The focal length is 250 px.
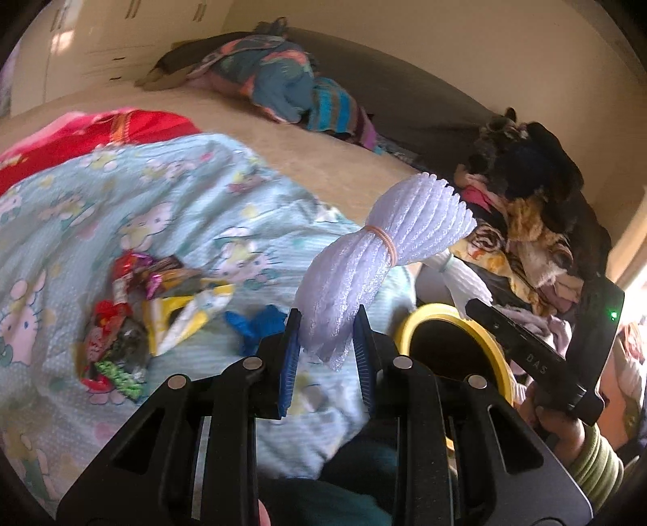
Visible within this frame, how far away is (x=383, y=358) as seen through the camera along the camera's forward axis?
79 mm

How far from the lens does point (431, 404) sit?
2.16 inches

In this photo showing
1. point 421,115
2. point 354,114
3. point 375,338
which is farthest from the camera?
point 421,115

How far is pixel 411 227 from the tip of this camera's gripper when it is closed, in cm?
7.2

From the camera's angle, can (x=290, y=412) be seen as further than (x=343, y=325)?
Yes

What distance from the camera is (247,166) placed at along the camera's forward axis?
1.634ft

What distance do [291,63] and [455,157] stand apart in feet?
3.508

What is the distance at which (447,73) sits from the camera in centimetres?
120.9

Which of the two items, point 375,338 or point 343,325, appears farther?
point 343,325

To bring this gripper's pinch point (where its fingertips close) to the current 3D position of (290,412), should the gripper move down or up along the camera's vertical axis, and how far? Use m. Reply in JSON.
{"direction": "down", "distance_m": 0.116}

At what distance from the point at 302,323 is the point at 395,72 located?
1.754m

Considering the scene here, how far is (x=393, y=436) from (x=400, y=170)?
1.052 m

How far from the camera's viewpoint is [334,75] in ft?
4.571

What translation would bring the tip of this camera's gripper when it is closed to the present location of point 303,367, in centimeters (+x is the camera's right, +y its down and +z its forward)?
(-2.2, 8.1, 11.3)

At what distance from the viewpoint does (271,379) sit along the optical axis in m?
0.071

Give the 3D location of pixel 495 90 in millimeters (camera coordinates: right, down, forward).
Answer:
(1166, -1135, 1099)

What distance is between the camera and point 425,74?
1.245 metres

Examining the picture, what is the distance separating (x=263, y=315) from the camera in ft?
0.814

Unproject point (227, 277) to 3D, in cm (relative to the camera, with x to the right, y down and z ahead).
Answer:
(-12.8, 2.6, 31.3)

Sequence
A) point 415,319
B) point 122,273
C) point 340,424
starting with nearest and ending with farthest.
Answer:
1. point 122,273
2. point 340,424
3. point 415,319

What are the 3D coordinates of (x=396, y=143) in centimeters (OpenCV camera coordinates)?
(44.6, -70.6, 138.3)

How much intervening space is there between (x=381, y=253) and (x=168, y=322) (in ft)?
0.667

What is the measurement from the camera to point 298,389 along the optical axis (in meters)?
0.232

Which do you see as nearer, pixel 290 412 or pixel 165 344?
pixel 165 344

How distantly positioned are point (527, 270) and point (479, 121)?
0.947 meters

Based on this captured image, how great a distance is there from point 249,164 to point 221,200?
171 mm

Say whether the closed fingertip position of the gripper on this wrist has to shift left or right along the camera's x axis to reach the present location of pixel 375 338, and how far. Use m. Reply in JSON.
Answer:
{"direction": "right", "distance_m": 0.020}
